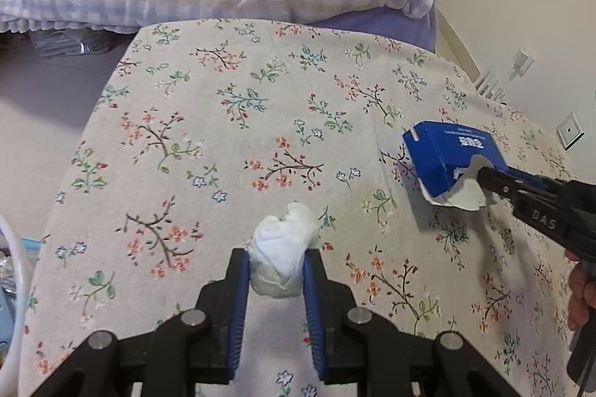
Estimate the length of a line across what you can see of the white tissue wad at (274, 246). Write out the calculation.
Physical size ~ 2.2 cm
Endpoints: (251, 240), (303, 255)
Apparent size = sqrt((303 - 251)**2 + (255 - 240)**2) = 54 px
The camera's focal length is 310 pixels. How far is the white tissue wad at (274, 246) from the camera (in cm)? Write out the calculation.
Distance = focal length * physical size / apparent size = 310 * 2.2 / 54 = 12.6 cm
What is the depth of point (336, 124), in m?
0.270
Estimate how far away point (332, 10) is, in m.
0.364
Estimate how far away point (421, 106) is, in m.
0.319
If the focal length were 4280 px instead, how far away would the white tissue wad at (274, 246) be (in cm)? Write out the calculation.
Distance = focal length * physical size / apparent size = 4280 * 2.2 / 54 = 174.4 cm
